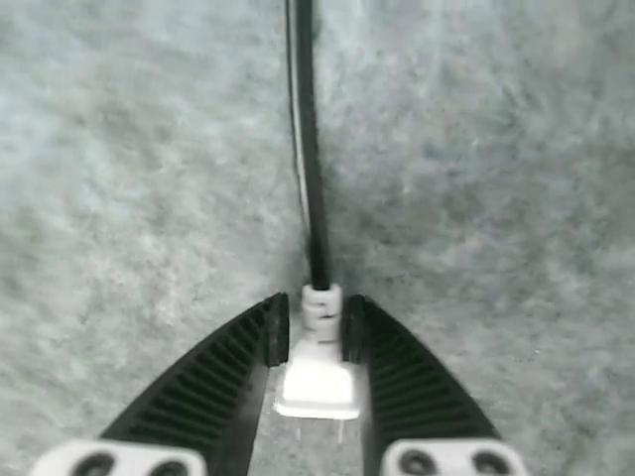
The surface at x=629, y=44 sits 9.9 cm from the camera.
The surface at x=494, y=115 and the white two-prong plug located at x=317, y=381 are 8.1 cm apart.
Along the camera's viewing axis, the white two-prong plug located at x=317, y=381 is 12.3 cm out.
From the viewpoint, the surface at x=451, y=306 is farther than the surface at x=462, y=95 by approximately 2.5 cm.
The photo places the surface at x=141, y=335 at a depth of 13.6 cm.
